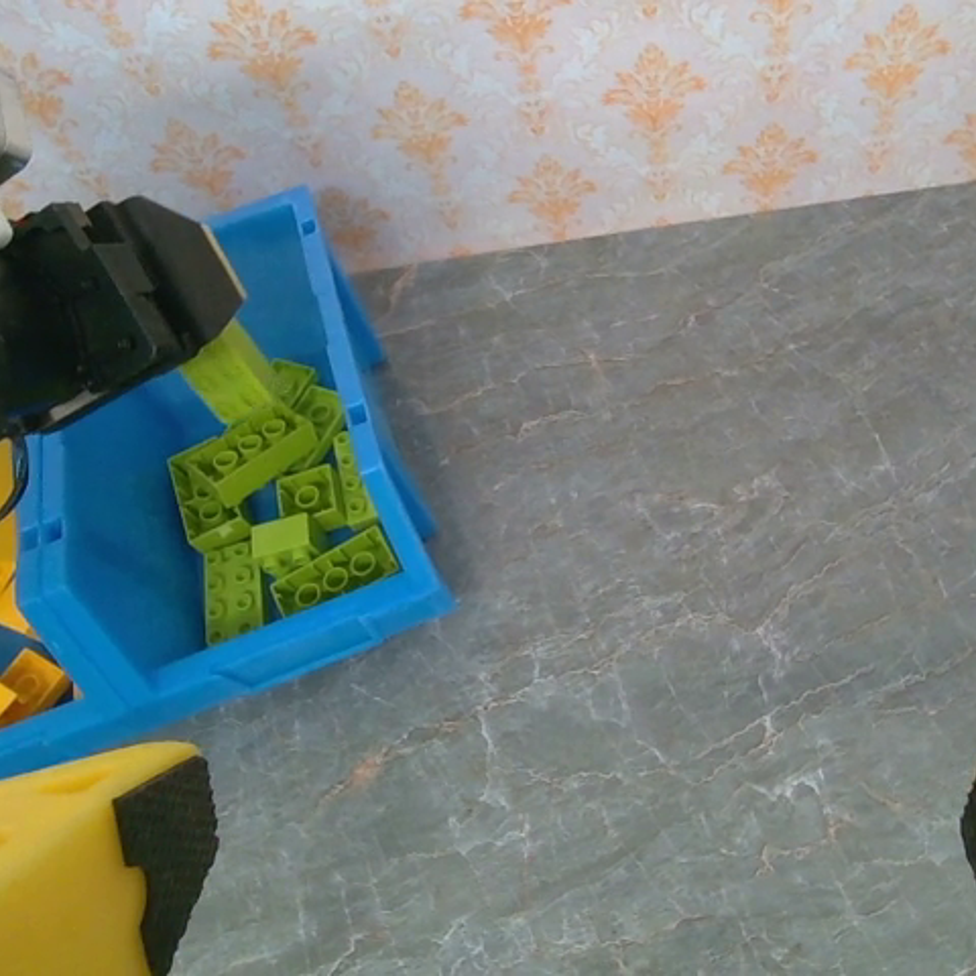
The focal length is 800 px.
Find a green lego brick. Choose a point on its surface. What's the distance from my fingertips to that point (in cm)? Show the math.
Where the fingertips would meet: at (588, 780), depth: about 9.3 cm
Green lego brick: at (232, 578), depth: about 43.5 cm
Forward = object depth - fingertip depth = 43.5 - 9.3 = 34.2 cm
Right of the fingertips: about -19.4 cm
Down from the fingertips: about 1.8 cm
Straight-line distance = sqrt(forward^2 + right^2 + down^2) = sqrt(34.2^2 + (-19.4)^2 + 1.8^2) = 39.4 cm
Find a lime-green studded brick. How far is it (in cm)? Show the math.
Pixel: (226, 375)
Opposite edges: (203, 401), (261, 354)
Apparent span = sqrt((261 - 203)^2 + (401 - 354)^2) = 75 px
Physical span: about 3.5 cm
Depth = focal length * physical span / apparent span = 800 * 3.5 / 75 = 37.3 cm
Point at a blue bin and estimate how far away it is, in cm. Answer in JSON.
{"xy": [110, 578], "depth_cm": 36.6}
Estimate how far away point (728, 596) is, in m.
0.411
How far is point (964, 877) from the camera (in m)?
0.335
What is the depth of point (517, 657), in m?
0.408
